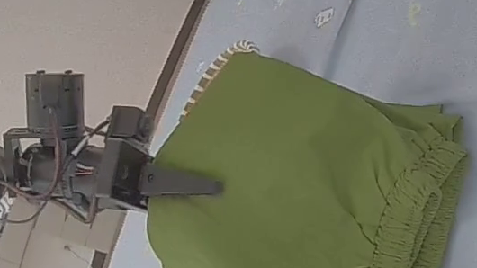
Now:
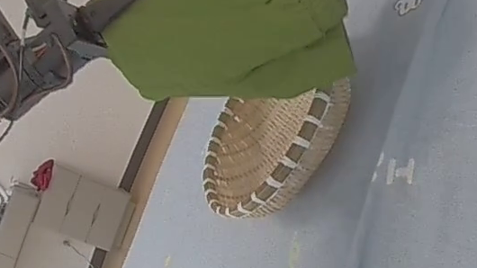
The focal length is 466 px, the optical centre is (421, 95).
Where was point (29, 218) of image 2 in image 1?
[30, 226]
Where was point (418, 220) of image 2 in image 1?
hidden
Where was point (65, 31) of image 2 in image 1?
moved
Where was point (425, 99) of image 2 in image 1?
hidden
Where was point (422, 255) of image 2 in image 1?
hidden
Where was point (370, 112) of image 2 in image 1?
hidden
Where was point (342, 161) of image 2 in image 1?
hidden
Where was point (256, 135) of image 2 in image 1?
hidden
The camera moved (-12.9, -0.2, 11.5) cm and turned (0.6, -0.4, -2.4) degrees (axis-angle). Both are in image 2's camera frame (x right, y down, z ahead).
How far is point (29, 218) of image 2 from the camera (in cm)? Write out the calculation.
In image 1: (30, 226)
Lens distortion: too large to triangulate
Estimated depth: about 238.4 cm
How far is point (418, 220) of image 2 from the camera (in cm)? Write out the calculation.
In image 1: hidden, so can't triangulate
Estimated depth: about 43.1 cm
